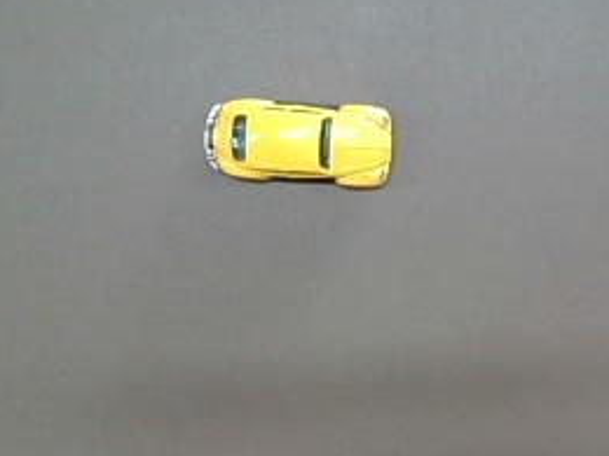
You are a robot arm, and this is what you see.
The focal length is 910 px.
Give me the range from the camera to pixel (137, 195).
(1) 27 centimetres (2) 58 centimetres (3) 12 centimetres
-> (2) 58 centimetres
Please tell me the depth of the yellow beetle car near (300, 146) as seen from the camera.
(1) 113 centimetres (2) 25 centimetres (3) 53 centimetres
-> (3) 53 centimetres
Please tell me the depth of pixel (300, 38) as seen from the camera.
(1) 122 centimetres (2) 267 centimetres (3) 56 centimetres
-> (3) 56 centimetres
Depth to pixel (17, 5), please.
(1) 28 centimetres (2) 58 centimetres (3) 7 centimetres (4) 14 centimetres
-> (2) 58 centimetres
